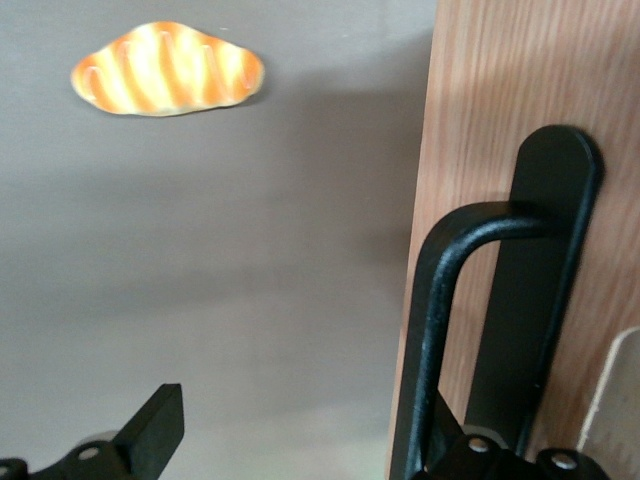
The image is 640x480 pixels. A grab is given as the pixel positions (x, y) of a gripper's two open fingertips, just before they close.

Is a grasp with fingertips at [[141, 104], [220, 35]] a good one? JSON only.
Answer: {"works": false, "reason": "finger_hits_object"}

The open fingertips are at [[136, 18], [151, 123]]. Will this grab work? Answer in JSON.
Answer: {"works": true}

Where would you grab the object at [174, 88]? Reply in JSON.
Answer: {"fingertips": [[156, 8], [189, 127]]}

